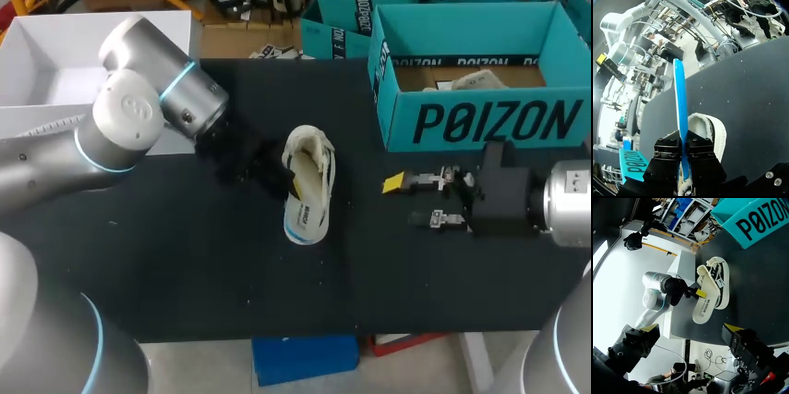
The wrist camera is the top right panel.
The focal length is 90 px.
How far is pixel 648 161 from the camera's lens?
0.32m

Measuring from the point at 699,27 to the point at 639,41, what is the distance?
193.4 centimetres

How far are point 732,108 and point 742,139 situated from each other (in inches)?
2.45

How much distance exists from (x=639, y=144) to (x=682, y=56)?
7.041 feet

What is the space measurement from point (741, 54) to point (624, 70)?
72.38 inches

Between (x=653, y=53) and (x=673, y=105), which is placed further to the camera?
(x=653, y=53)

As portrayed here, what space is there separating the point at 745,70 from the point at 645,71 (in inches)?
84.75

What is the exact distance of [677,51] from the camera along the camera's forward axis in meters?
1.95

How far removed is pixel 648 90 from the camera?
285.8cm

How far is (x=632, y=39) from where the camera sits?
3.23 metres

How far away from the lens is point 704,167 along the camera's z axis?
50 millimetres

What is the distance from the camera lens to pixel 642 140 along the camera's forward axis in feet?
1.48

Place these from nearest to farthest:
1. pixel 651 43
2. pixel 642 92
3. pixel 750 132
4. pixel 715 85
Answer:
pixel 750 132 < pixel 715 85 < pixel 642 92 < pixel 651 43

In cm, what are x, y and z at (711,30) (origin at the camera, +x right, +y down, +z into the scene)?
(22.1, -67.3, 64.3)

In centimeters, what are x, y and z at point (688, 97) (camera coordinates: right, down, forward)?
(-0.7, -0.2, 25.6)

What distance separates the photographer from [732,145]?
125 millimetres

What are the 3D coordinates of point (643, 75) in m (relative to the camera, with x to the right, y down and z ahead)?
(-2.088, -1.029, 3.327)

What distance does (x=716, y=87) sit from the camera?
197 millimetres

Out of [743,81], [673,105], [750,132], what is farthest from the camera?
[673,105]

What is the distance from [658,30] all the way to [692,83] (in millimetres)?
4777

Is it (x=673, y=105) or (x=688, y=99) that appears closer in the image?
(x=688, y=99)

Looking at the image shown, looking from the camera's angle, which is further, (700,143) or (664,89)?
(664,89)

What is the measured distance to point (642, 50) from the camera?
5.433 feet
